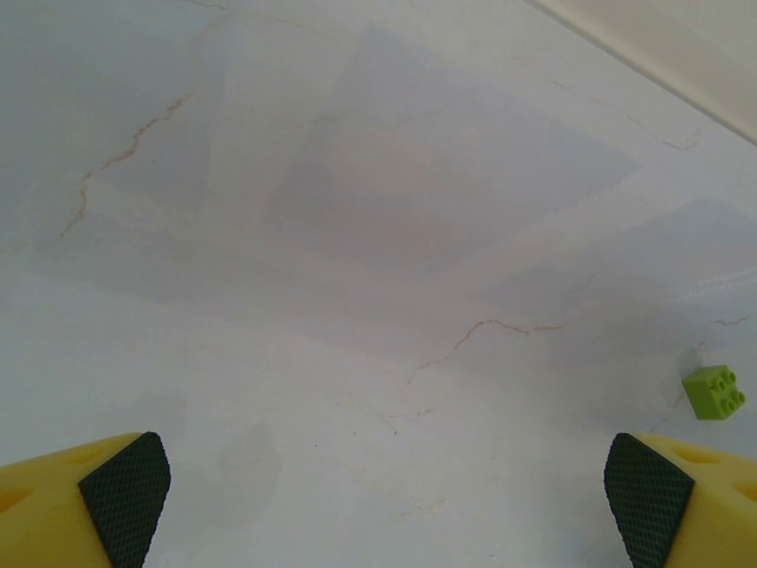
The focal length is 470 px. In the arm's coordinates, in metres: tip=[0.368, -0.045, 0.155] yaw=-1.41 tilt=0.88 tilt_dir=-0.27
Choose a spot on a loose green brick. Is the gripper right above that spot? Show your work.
Loose green brick: at (715, 392)
Spot straight below the gripper: (251, 447)
Error right in the picture ~ 0.332 m
Error up in the picture ~ 0.032 m
Picture right, in the arm's axes = (cos(yaw), sin(yaw)) = (cos(-1.41), sin(-1.41)) = (0.160, -0.987)
Picture up, in the arm's axes = (-sin(yaw), cos(yaw)) = (0.987, 0.160)
Move = error right * picture right + error up * picture up = 0.332 * (0.160, -0.987) + 0.032 * (0.987, 0.160) = (0.085, -0.323) m
Goal = tip + move = (0.368, -0.045) + (0.085, -0.323) = (0.453, -0.368) m
Distance to move = sqrt(0.085**2 + (-0.323)**2) = 0.334 m
Lined up (within 0.02 m)? 0.334 >= 0.02, so no
